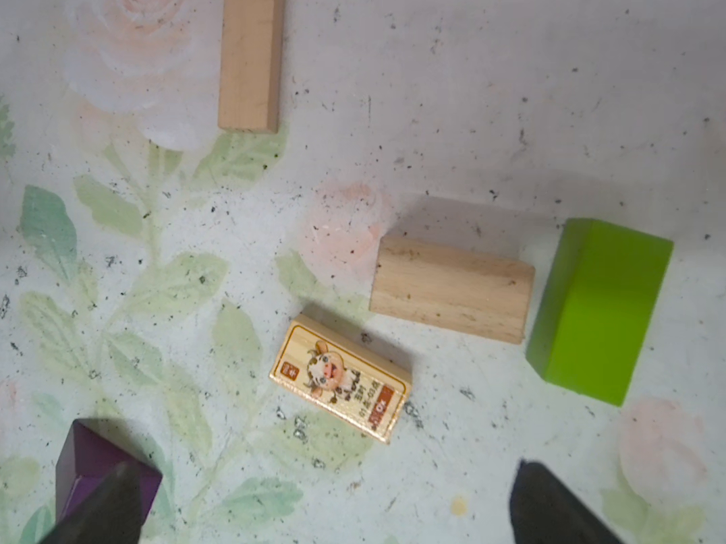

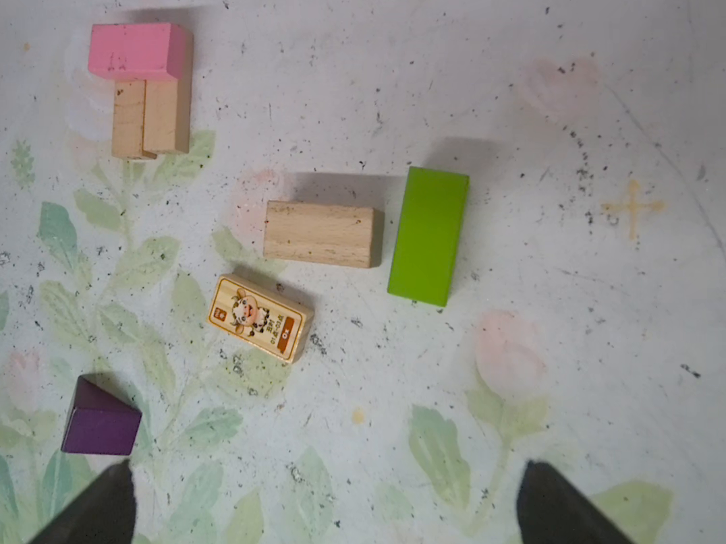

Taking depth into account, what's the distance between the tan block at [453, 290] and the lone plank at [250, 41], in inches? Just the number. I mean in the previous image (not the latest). 5.3
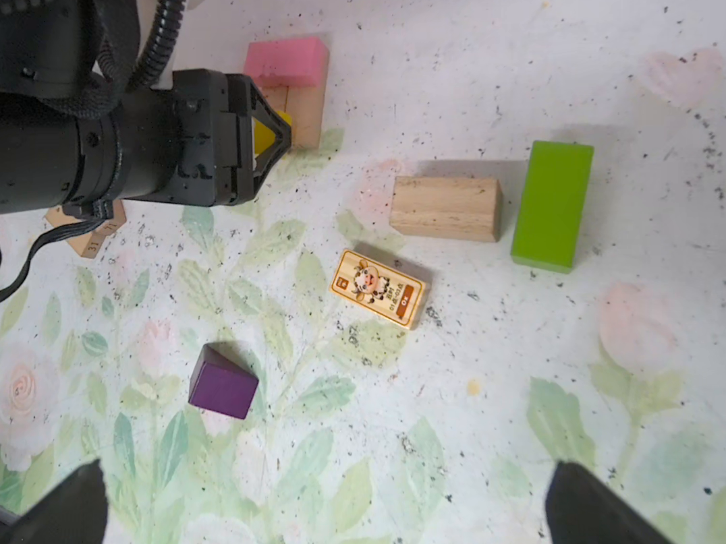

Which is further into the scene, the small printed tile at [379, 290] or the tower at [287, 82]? tower
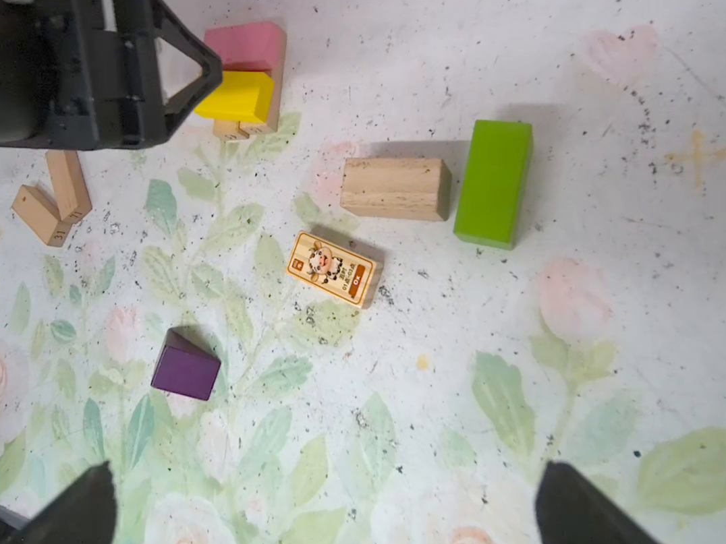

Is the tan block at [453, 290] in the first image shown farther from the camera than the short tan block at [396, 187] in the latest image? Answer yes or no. No
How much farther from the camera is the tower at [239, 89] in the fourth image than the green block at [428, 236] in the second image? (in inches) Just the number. 4.2
